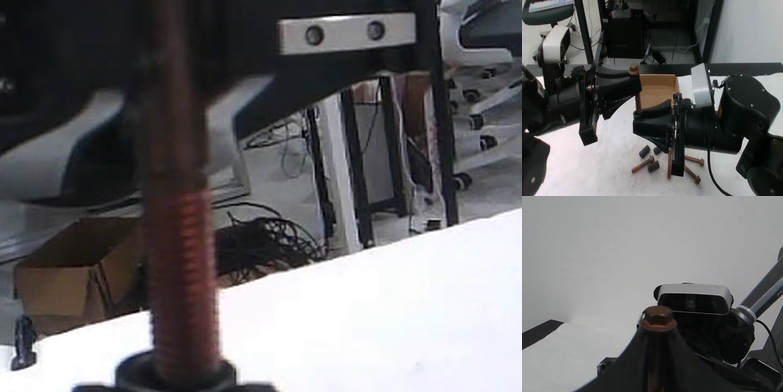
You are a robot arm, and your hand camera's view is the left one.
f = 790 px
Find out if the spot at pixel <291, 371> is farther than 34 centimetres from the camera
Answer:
Yes.
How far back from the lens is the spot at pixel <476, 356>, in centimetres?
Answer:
54.1 centimetres.
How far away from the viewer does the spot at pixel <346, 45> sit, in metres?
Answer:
0.177 metres.
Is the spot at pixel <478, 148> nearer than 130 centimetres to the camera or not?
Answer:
No.
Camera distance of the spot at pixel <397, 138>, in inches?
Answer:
93.4 inches.
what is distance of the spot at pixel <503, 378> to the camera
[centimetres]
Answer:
51.4 centimetres.
